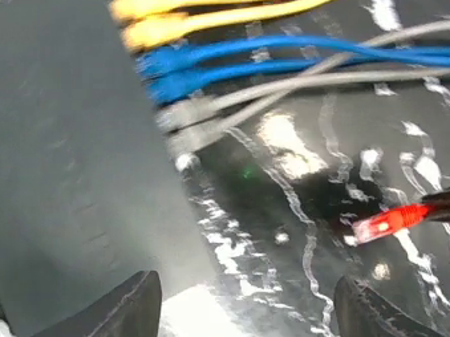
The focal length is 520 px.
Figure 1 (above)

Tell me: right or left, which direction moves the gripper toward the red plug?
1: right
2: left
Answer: 1: right
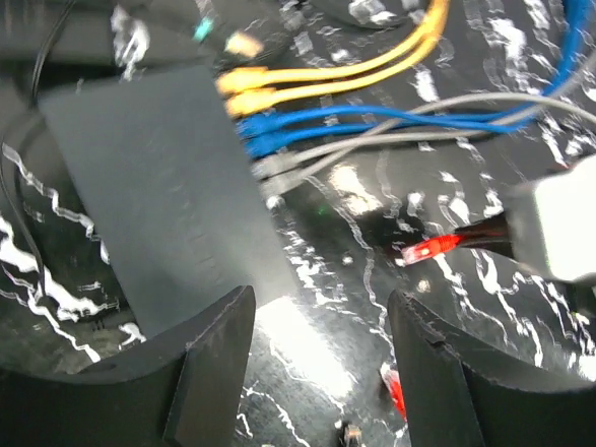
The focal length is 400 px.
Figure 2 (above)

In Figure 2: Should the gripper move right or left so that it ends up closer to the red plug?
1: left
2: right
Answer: 2: right
